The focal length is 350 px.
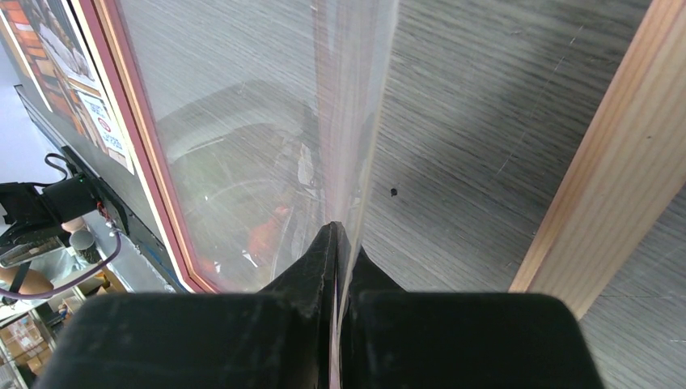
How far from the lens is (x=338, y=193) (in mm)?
180

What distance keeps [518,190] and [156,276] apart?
609 mm

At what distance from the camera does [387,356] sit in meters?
0.03

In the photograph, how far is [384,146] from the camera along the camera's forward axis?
0.473 feet

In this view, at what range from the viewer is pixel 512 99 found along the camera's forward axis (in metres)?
0.10

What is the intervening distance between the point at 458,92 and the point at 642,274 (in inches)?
3.04

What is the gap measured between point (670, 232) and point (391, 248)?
102mm

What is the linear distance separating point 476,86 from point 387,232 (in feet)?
0.26

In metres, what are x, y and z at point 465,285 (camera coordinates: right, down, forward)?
(0.052, 0.039, 0.150)

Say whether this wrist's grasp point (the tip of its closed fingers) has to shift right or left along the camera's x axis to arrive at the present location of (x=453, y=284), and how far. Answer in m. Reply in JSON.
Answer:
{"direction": "right", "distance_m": 0.051}

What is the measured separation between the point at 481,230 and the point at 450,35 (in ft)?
0.23

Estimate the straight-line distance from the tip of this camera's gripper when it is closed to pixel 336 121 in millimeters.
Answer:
51

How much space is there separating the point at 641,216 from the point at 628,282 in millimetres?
23

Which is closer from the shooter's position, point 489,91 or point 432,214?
point 489,91

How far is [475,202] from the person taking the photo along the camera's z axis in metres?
0.13

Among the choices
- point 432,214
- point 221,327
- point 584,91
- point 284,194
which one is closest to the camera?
point 221,327

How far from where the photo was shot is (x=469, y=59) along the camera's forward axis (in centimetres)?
10.7

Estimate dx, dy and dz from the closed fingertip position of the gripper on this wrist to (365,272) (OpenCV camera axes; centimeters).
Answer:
(0.9, 0.4, -5.5)

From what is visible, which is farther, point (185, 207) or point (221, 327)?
point (185, 207)

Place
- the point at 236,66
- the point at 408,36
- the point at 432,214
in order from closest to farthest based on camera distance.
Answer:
the point at 408,36
the point at 432,214
the point at 236,66

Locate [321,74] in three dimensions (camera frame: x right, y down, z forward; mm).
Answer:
(-10, -51, 149)

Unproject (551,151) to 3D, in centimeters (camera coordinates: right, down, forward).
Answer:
(6.2, -1.3, 10.4)

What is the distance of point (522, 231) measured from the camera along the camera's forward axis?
12.1cm

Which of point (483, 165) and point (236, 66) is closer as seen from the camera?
point (483, 165)

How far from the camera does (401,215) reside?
0.16m

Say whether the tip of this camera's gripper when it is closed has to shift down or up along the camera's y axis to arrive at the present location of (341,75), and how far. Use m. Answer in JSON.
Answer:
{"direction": "up", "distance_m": 0.066}

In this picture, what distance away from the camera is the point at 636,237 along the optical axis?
0.325 feet
